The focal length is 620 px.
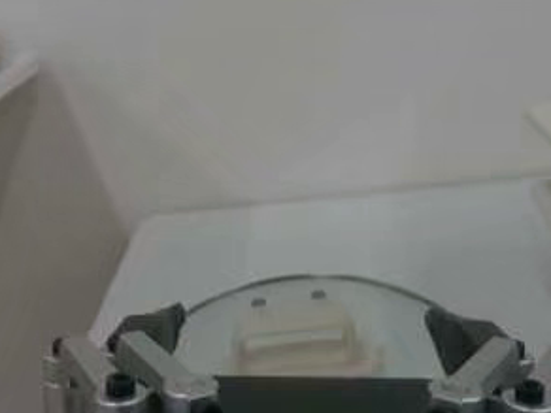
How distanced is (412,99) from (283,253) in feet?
0.723

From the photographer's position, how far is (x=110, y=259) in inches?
30.77

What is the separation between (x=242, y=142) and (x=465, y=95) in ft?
0.826

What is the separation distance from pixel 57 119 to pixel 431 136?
1.385 feet

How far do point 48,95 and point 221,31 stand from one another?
210 millimetres

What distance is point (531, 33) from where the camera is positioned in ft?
2.074

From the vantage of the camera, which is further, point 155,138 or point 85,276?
point 85,276

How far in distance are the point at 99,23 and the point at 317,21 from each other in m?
0.232

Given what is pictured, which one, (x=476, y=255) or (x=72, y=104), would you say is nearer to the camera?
(x=476, y=255)

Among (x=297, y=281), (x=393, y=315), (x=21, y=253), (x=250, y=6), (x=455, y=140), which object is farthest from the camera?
(x=21, y=253)

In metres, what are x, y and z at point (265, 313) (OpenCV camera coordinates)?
(-0.008, 0.089, 0.528)

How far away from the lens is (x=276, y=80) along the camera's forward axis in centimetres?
66.9

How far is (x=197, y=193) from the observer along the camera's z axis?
29.01 inches

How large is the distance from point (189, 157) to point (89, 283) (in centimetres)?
22.2

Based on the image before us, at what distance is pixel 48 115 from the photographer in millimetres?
699

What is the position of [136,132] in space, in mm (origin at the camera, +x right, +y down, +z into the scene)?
(-157, -84, 705)

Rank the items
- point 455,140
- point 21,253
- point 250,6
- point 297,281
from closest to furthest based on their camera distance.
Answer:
1. point 297,281
2. point 250,6
3. point 455,140
4. point 21,253

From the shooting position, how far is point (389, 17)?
633mm

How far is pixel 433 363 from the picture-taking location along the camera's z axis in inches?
18.66

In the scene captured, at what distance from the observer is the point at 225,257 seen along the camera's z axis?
2.093 feet

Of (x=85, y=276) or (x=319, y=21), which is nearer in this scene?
(x=319, y=21)

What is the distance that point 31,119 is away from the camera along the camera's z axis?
2.305 feet

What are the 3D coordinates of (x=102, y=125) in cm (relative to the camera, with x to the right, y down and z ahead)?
(-19.6, -9.3, 70.3)
